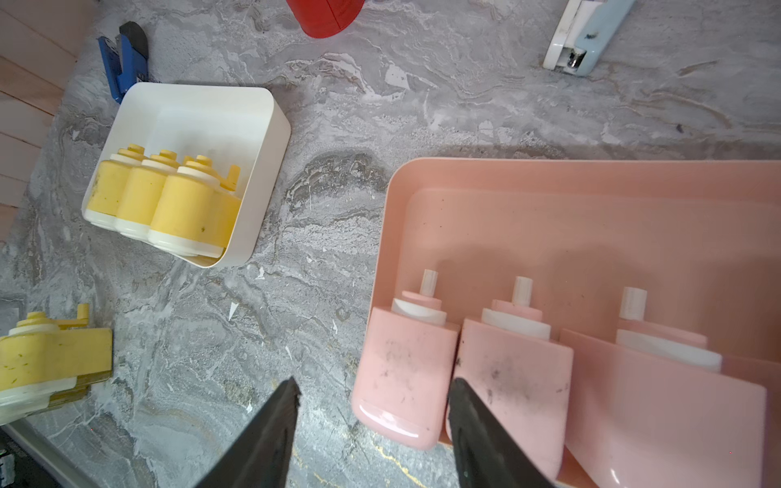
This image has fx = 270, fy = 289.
Prompt: closer to camera: the outermost pink sharpener or the pink tray?
Response: the outermost pink sharpener

Prompt: width of the outermost pink sharpener in inches?
Response: 2 inches

Prompt: Estimate the actual length of the outermost pink sharpener. Give it in inches.
Response: 4 inches

